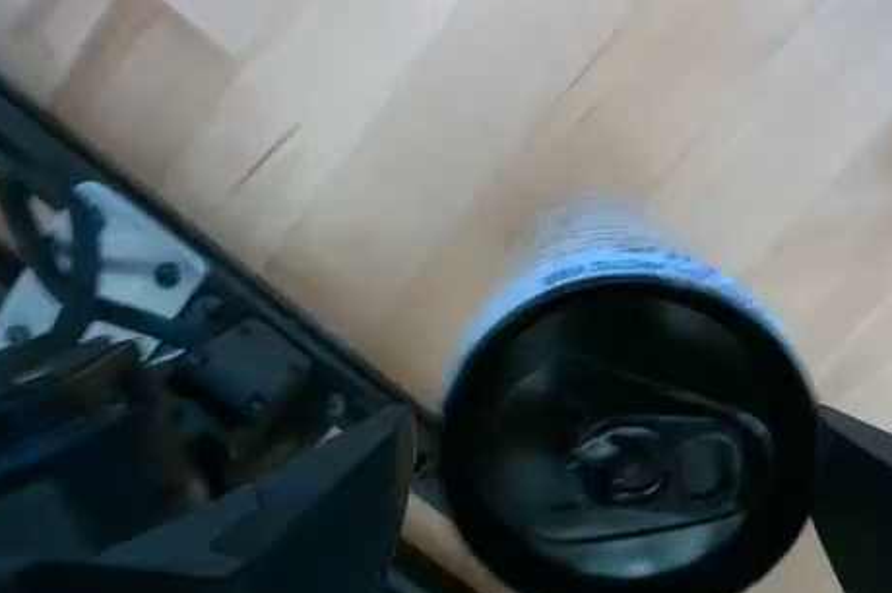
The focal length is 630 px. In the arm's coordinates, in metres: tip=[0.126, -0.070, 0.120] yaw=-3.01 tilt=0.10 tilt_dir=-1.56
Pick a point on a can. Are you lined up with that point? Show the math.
Can: at (633, 419)
Spot straight below the gripper: (598, 432)
Offset right in the image ≈ 0.004 m
Offset up in the image ≈ 0.007 m
Image right, in the arm's axes = (cos(yaw), sin(yaw)) = (cos(-3.01), sin(-3.01)) = (-0.991, -0.131)
Image up, in the arm's axes = (-sin(yaw), cos(yaw)) = (0.131, -0.991)
Move = offset right * image right + offset up * image up = 0.004 * (-0.991, -0.131) + 0.007 * (0.131, -0.991) = (-0.003, -0.007) m
Target = tip + move = (0.126, -0.070) + (-0.003, -0.007) = (0.123, -0.077) m
Distance to move = sqrt((-0.003)^2 + (-0.007)^2) = 0.008 m
Lined up (within 0.02 m)? 0.008 < 0.02, so yes
